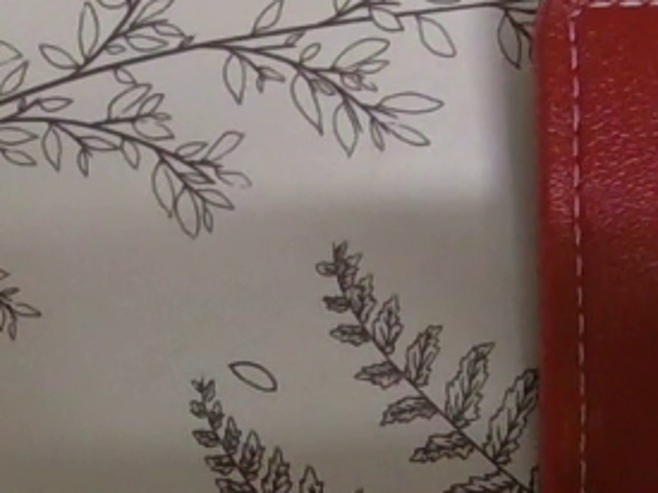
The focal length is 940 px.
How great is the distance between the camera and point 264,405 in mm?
98

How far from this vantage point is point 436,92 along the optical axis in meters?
0.10

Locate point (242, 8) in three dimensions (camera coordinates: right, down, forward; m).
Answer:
(-0.009, -0.025, 0.099)

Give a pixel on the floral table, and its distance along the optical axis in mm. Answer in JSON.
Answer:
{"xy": [17, 3], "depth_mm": 95}

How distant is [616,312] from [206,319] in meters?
0.04

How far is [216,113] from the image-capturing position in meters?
0.10

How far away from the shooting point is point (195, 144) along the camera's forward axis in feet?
0.32

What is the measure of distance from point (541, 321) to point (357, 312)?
19 millimetres

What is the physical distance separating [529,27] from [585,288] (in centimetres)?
2.8

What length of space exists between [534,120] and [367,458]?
0.04m

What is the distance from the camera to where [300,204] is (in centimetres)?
9.9

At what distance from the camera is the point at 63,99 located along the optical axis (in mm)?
96

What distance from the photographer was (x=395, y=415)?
0.327 ft

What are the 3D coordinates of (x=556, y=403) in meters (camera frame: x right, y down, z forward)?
(0.023, 0.016, 0.099)

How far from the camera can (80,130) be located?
3.77 inches
